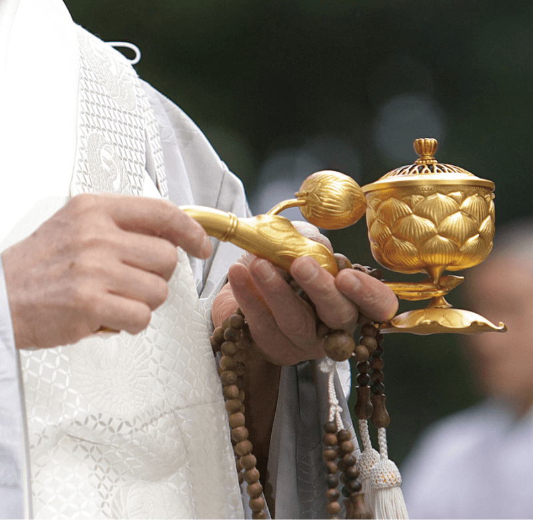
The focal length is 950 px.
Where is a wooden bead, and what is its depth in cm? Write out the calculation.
Pixel: (363, 403)
Edge pixels: (363, 386), (364, 419)
Size in the image = sqrt((364 - 363)^2 + (419 - 386)^2) = 33 px
True size: about 2.2 cm
Depth = focal length * true size / size in the image = 950 * 2.2 / 33 = 63.3 cm
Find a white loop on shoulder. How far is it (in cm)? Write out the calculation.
Pixel: (127, 46)
Edge pixels: (106, 41), (140, 58)
Size in the image = sqrt((140 - 106)^2 + (58 - 41)^2) = 38 px
True size: about 3.3 cm
Depth = focal length * true size / size in the image = 950 * 3.3 / 38 = 82.5 cm
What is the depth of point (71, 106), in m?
0.664
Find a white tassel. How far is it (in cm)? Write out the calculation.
Pixel: (387, 486)
Edge pixels: (380, 428), (391, 519)
Size in the image = sqrt((391 - 380)^2 + (519 - 428)^2) = 92 px
True size: about 6.1 cm
Depth = focal length * true size / size in the image = 950 * 6.1 / 92 = 63.0 cm
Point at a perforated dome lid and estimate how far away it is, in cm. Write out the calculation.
Pixel: (426, 171)
Edge pixels: (362, 187), (490, 180)
Size in the image = sqrt((490 - 362)^2 + (187 - 180)^2) = 128 px
True size: about 8.2 cm
Depth = focal length * true size / size in the image = 950 * 8.2 / 128 = 60.9 cm
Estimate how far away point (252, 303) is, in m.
0.621
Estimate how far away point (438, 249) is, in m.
0.597
